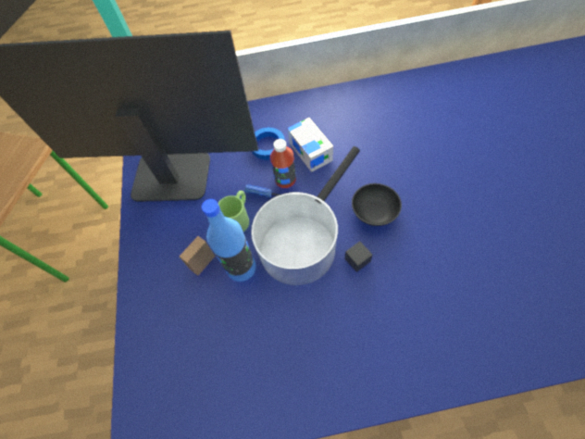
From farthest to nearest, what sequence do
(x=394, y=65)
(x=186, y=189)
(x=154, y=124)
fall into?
(x=394, y=65), (x=186, y=189), (x=154, y=124)

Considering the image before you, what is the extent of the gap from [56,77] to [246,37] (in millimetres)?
1832

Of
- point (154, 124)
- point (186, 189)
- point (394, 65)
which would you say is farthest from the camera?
point (394, 65)

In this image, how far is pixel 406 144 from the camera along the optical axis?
1115mm

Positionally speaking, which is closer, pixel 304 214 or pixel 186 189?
pixel 304 214

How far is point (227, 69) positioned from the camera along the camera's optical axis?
0.778m

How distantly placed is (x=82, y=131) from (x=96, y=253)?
0.927 meters

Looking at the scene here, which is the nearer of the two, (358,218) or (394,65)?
(358,218)

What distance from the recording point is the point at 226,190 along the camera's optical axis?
108.1cm

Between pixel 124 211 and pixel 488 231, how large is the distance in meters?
0.988

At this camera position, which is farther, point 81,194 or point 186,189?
point 81,194

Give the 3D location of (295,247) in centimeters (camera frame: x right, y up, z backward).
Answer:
(0.8, -7.3, -97.0)

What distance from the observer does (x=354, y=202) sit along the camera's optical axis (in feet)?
3.288

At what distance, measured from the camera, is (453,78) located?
123.4 centimetres

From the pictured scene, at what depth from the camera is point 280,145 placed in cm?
94.8

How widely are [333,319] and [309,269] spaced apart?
14.1 centimetres

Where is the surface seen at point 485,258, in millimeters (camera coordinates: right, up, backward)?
(475, -97, -921)

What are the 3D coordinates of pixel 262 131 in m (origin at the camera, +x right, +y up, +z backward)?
(-0.092, 0.268, -1.149)

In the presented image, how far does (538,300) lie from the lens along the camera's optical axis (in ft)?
2.830

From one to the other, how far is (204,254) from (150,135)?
0.319 metres

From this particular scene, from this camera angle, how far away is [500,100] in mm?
1171

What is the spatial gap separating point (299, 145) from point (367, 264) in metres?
0.388

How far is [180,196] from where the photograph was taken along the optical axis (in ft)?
3.509
